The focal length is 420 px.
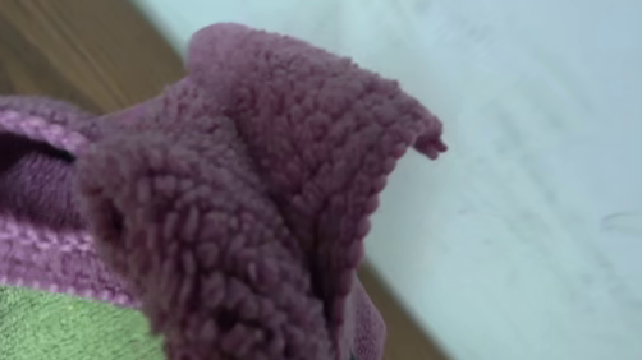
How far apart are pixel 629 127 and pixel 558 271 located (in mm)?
111

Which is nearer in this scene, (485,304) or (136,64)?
(136,64)

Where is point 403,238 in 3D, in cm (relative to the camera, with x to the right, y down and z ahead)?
(6.4, 4.6, 32.8)

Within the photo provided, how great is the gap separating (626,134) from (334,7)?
0.170m

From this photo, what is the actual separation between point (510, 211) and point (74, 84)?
0.943 feet

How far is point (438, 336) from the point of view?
0.360 m

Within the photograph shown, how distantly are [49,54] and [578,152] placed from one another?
313 mm

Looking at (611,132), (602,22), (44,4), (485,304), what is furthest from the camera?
(485,304)

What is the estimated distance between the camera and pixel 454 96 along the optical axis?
0.249m

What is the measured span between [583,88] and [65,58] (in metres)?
0.294

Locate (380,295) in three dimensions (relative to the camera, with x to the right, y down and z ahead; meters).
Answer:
(0.048, 0.095, 0.340)

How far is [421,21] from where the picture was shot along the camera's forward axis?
0.234 metres

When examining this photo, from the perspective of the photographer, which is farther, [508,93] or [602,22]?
[508,93]

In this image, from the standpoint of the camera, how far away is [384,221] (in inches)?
12.85

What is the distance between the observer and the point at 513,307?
12.52 inches

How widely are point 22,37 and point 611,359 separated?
0.446 metres

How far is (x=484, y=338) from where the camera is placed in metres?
0.350

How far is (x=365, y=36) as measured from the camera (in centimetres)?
25.4

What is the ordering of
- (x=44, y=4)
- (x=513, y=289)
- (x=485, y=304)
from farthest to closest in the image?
(x=485, y=304)
(x=513, y=289)
(x=44, y=4)

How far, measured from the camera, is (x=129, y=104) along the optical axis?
266mm

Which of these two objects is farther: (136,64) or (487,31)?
(136,64)

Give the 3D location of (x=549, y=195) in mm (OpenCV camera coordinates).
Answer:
(136, 10, 255)

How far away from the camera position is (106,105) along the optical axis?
0.258 meters
